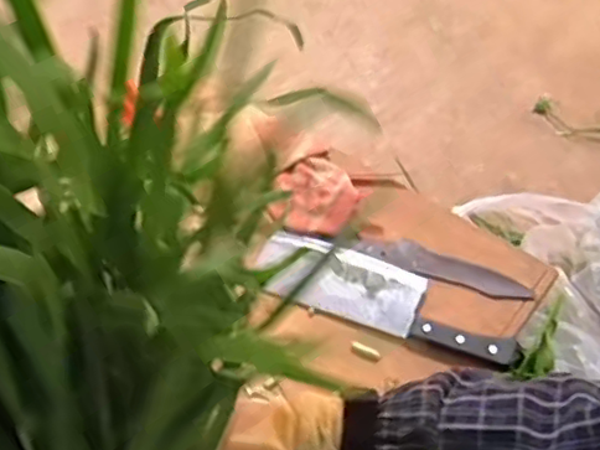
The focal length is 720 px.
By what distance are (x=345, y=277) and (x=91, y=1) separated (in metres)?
1.269

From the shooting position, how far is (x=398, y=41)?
4.812 feet

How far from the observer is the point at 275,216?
77.0 centimetres

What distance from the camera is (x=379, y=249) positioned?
0.745 m

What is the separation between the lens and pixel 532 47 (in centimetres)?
149.2

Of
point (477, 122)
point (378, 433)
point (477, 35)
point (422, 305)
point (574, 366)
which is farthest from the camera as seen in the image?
point (477, 35)

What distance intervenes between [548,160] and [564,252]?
12.85 inches

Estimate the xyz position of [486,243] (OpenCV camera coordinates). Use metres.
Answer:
(0.190, 0.019, 0.717)

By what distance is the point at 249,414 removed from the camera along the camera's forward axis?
0.441 m

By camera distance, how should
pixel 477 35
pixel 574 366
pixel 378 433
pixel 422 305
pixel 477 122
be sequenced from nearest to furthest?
pixel 378 433 < pixel 422 305 < pixel 574 366 < pixel 477 122 < pixel 477 35

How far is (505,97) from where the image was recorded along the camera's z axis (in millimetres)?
1337

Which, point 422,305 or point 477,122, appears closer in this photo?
point 422,305

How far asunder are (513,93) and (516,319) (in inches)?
30.18

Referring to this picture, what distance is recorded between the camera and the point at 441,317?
26.43 inches

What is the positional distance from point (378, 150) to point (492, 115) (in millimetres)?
241

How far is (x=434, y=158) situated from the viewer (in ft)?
4.318

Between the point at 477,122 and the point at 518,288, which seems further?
the point at 477,122

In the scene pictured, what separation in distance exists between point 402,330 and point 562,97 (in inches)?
37.72

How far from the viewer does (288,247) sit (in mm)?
739

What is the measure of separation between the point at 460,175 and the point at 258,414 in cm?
92.7

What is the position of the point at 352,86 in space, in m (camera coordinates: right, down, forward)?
(0.109, -0.277, 1.443)

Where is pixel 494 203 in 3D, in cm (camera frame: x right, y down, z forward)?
(30.0, -3.2, 108.8)

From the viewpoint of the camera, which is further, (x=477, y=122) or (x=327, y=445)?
(x=477, y=122)
